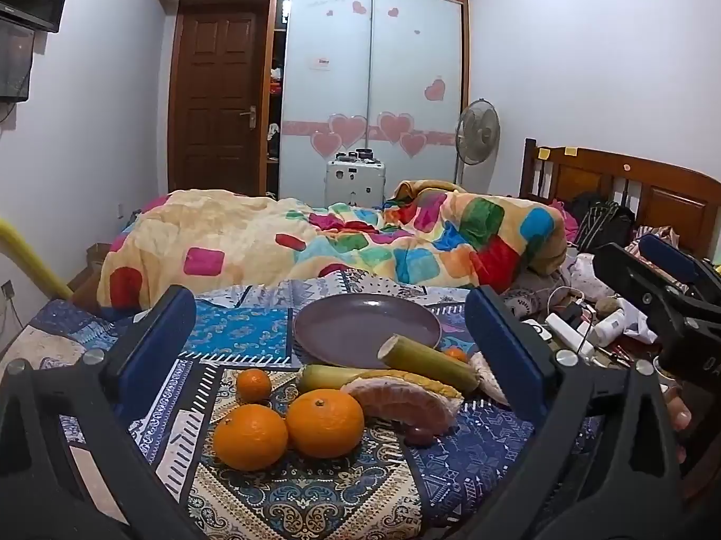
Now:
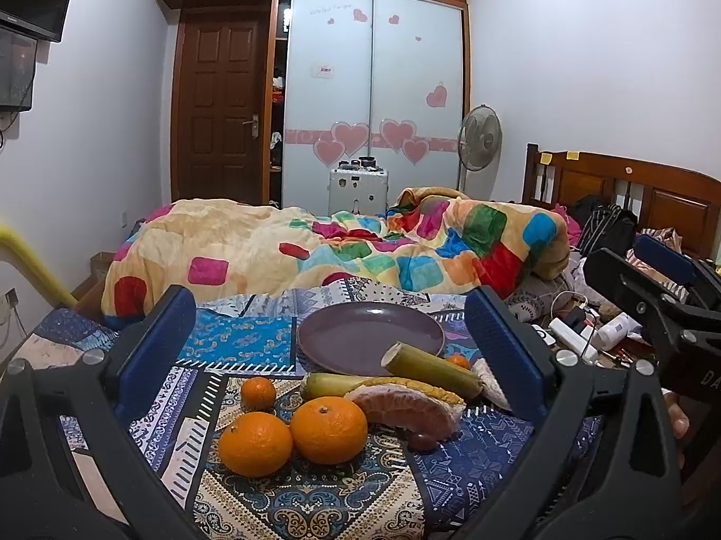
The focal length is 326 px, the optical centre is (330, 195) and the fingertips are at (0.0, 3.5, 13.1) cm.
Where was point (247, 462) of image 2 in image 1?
[242, 455]
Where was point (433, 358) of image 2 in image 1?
[430, 351]
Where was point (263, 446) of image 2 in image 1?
[257, 439]
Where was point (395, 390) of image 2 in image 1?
[392, 383]
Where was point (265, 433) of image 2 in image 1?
[260, 426]
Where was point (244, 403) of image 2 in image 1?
[239, 395]
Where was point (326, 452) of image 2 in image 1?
[322, 445]
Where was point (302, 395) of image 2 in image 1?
[298, 387]
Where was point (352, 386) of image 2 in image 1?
[348, 378]
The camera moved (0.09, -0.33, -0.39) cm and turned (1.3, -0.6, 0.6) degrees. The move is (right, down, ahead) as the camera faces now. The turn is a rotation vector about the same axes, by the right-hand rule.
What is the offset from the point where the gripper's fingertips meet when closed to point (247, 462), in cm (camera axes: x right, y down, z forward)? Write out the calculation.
Same point in image 1: (242, 455)
Lens distortion: too large to triangulate
Estimated depth ≈ 17.5 cm
Right of the camera ≈ -6.2 cm
Down from the camera ≈ 19.9 cm
From the fingertips = (right, down, depth) − fingertips = (-6.2, 19.9, 17.5) − (0.0, 3.5, 13.1) = (-6.2, 16.4, 4.4) cm
Is that point where the fingertips would close? no
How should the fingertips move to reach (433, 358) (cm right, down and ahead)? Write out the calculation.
Same point in image 1: (430, 351)
Lens distortion: too large to triangulate
Estimated depth ≈ 29.4 cm
Right of the camera ≈ 10.6 cm
Down from the camera ≈ 16.8 cm
From the fingertips = (right, down, depth) − fingertips = (10.6, 16.8, 29.4) − (0.0, 3.5, 13.1) = (10.6, 13.3, 16.3) cm
Is that point where the fingertips would close? no
